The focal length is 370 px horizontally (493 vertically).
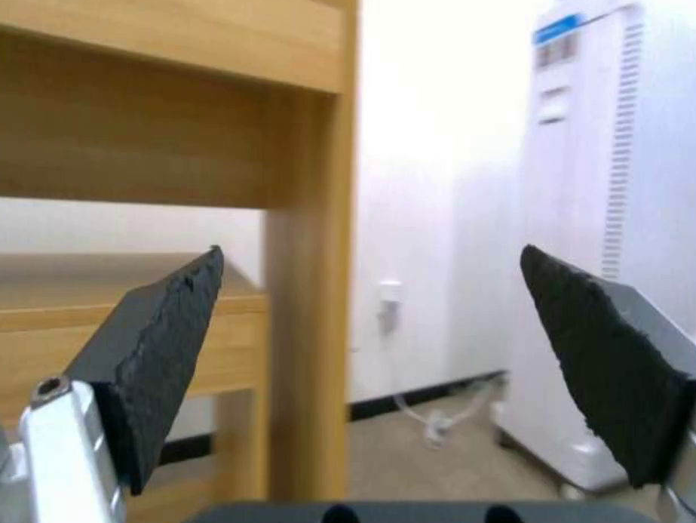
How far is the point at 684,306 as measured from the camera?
40.92 inches

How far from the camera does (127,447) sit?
7.4cm

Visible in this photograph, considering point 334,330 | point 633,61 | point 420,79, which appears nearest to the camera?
point 334,330

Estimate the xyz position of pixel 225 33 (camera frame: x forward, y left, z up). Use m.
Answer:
(0.378, 0.128, 0.178)

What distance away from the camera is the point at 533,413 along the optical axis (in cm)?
109.6

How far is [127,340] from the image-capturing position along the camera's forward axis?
0.260ft

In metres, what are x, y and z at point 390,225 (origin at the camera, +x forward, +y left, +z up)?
(1.342, -0.153, 0.100)

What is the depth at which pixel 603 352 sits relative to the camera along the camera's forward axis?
3.50 inches

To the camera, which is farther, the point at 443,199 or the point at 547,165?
the point at 443,199

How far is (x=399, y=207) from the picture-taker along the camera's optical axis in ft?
4.430

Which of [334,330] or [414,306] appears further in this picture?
[414,306]

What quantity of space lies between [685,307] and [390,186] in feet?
2.991

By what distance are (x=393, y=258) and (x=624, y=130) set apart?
0.733m

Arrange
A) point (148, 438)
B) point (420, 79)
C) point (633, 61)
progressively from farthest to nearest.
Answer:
1. point (420, 79)
2. point (633, 61)
3. point (148, 438)

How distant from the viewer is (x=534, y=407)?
1.091 metres

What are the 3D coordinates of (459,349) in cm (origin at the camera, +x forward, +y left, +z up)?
(154.5, -46.9, -27.6)

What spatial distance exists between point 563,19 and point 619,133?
0.301m

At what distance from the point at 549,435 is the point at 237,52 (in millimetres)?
1101

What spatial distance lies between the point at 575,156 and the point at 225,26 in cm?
91.1

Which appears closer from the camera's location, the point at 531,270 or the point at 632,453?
the point at 632,453

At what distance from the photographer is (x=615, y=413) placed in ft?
0.281

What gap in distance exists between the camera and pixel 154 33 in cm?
35.1

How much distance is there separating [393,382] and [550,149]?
80.7 cm
